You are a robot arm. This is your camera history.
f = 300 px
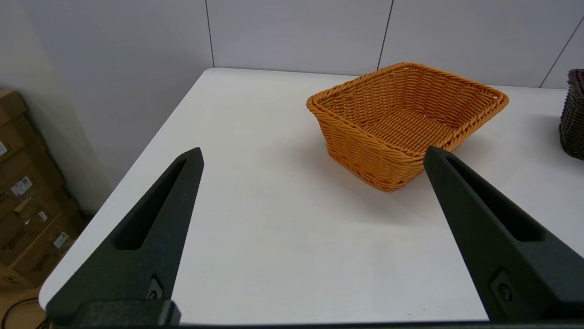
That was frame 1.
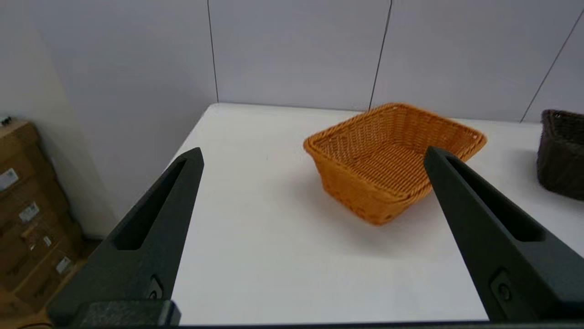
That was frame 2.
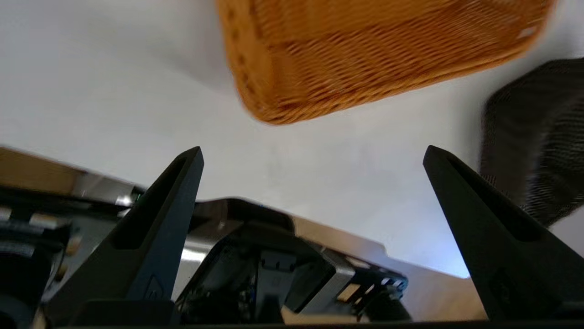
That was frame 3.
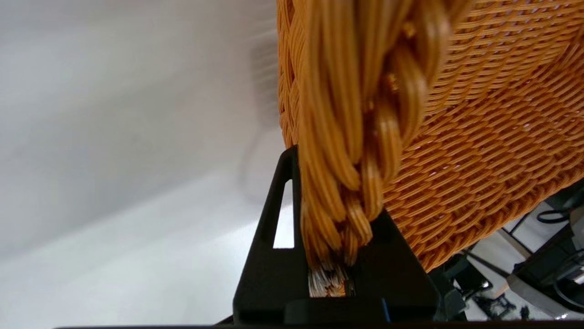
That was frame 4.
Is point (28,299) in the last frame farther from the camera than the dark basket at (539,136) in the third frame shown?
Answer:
no
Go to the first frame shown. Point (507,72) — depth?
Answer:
70.0cm
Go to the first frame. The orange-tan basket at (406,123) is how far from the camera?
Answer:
53.7cm
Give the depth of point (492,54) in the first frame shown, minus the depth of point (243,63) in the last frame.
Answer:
53.0cm
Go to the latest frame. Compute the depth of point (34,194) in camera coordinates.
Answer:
13.7cm
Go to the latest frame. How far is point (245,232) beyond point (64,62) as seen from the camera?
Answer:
12.4cm
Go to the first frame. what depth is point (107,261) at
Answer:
6.9cm
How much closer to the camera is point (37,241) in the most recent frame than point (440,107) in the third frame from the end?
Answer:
60.5cm
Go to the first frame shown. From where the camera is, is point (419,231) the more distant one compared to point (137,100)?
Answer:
no
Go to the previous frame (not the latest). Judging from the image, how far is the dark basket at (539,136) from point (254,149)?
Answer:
34.7cm
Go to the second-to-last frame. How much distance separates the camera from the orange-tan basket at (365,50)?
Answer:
27.3cm
